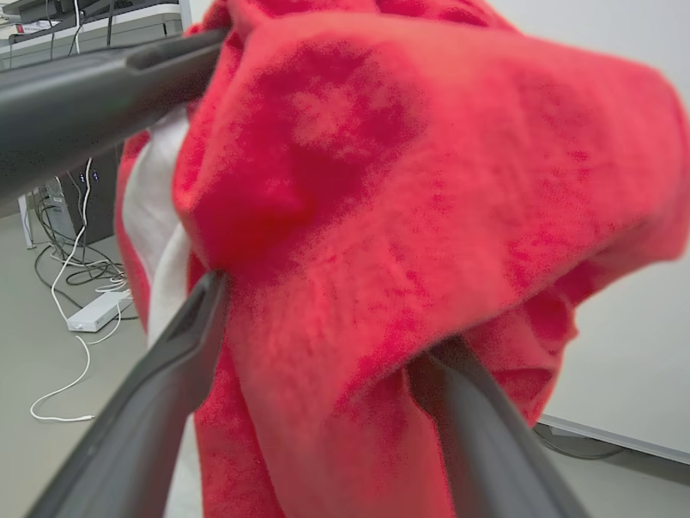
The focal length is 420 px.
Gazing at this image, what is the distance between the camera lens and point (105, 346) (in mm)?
1076

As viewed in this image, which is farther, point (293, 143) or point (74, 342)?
point (74, 342)

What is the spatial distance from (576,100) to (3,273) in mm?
2046

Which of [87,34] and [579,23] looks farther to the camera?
[87,34]

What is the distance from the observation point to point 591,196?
0.070 m

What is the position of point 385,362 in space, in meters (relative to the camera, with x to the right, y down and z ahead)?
(0.007, 0.018, 0.075)

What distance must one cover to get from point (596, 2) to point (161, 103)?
22.81 inches

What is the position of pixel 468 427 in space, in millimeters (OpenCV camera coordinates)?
(20, 28, 70)

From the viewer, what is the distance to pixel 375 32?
2.82 inches

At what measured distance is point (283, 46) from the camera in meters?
0.073

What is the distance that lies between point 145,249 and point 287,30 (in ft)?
0.247

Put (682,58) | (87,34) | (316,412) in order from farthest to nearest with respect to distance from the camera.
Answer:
1. (87,34)
2. (682,58)
3. (316,412)

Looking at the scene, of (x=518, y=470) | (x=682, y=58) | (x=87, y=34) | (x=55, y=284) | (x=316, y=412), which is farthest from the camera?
(x=55, y=284)

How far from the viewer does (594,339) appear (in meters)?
0.640

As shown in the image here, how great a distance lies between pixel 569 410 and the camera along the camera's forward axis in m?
0.700

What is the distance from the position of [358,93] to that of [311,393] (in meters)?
0.058

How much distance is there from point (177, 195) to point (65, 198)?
1820 millimetres

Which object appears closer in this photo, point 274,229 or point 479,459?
point 479,459

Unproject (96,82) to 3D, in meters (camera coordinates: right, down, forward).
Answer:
(-0.054, -0.038, 0.087)

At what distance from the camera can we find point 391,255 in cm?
7.5

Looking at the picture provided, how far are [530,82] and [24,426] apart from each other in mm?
1094

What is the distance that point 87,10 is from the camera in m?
0.979

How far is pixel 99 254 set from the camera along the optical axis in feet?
5.463
